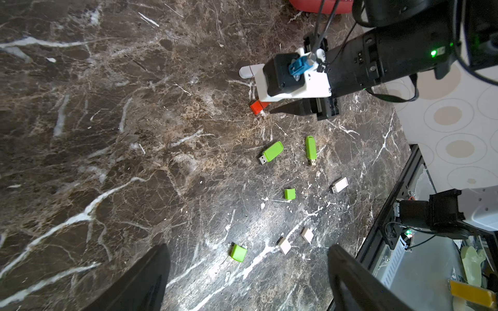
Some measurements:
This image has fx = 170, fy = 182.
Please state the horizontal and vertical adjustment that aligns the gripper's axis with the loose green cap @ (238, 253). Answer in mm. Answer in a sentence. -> To line the gripper up with the loose green cap @ (238, 253) in its own frame, it should move 11 mm left and 131 mm down.
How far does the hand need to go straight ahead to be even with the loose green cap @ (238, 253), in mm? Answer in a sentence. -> In the pointing direction, the distance still to close between the jaws and the loose green cap @ (238, 253) is 94 mm.
